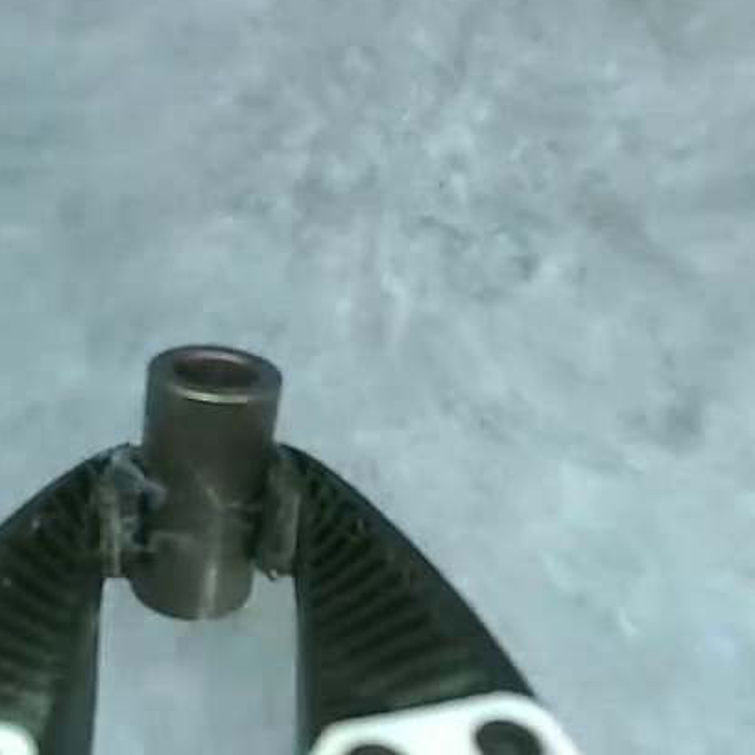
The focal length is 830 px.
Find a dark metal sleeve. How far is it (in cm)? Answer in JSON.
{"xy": [209, 449], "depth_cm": 10.5}
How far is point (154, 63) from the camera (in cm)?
13.7
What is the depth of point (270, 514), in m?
0.112
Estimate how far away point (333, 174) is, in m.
0.141
